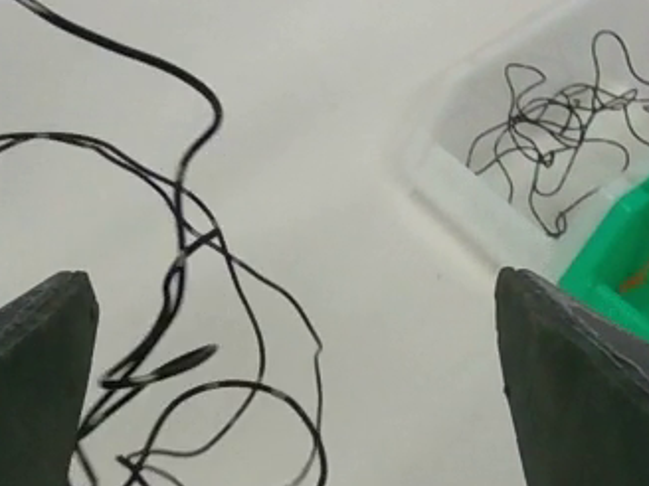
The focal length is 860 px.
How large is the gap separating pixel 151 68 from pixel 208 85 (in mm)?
49

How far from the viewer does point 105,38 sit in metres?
0.632

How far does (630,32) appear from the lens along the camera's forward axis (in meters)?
0.520

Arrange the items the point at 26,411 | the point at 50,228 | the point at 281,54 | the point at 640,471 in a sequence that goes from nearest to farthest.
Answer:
the point at 640,471 < the point at 26,411 < the point at 50,228 < the point at 281,54

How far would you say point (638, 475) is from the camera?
90 mm

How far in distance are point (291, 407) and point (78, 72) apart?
1.031ft

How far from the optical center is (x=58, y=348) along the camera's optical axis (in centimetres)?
12.6

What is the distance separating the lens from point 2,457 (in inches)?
4.12

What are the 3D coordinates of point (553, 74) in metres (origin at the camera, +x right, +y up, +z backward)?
(0.136, 0.101, -0.508)

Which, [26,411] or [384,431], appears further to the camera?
[384,431]

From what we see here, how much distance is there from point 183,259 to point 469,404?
0.610 ft

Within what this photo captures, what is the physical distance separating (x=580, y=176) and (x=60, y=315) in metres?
0.431

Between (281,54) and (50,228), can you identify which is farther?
(281,54)

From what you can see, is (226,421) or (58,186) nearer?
(226,421)

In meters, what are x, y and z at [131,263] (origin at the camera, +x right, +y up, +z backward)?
(-0.116, -0.012, -0.511)

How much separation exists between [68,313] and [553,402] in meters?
0.072

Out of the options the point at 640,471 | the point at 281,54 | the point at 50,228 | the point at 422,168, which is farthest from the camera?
the point at 281,54

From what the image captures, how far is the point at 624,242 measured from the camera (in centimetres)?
41.8

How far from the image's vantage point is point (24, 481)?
0.113m

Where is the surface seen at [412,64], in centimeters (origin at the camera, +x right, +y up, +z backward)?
(6.1, 12.4, -58.8)

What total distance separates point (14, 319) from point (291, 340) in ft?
1.178

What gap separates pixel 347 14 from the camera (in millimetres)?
624

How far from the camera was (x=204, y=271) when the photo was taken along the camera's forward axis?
50.2 centimetres
